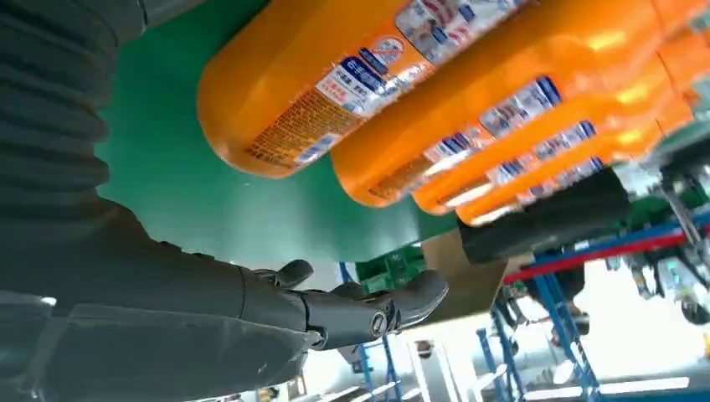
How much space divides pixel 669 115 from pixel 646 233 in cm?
206.2

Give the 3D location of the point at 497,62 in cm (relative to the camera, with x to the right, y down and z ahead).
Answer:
(9.4, -9.2, 23.5)

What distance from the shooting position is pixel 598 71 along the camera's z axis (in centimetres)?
22.9

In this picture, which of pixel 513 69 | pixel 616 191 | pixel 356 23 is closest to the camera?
pixel 356 23

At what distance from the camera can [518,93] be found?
243 mm

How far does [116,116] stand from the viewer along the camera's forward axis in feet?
0.865

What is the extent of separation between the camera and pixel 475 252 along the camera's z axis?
2.364 ft

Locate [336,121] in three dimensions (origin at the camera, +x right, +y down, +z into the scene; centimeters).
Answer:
(-1.1, -4.8, 21.3)

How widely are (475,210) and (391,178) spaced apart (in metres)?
0.224

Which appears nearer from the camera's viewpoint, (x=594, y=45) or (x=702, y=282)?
(x=594, y=45)

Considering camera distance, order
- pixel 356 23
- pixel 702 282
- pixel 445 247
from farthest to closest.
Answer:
pixel 702 282 > pixel 445 247 > pixel 356 23

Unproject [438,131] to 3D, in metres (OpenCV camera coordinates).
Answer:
(0.062, -0.054, 0.269)

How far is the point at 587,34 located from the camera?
0.694ft

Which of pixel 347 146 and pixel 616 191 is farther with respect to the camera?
pixel 616 191

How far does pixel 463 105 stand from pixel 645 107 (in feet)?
0.556

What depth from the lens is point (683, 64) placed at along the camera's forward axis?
27.7 centimetres

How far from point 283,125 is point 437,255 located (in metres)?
0.783

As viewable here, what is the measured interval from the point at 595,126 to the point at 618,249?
7.128 feet

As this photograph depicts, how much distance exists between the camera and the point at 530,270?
2330mm

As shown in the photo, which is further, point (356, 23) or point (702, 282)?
point (702, 282)

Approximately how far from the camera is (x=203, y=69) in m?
0.230

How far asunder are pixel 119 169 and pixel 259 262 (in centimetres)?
43.2

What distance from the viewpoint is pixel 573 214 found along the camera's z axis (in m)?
0.570
